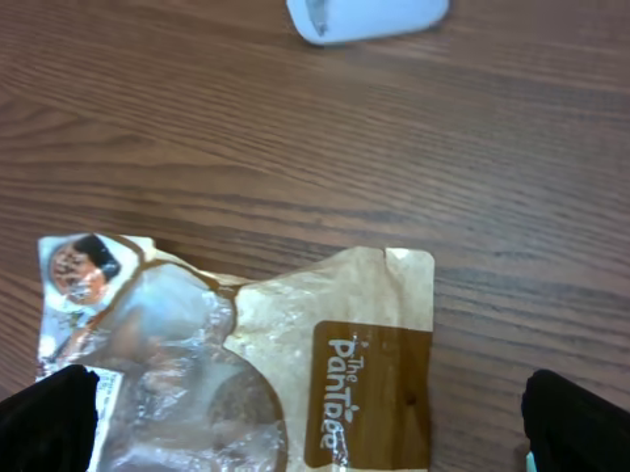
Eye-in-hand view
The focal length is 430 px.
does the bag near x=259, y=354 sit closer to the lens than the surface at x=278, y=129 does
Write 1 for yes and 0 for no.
1
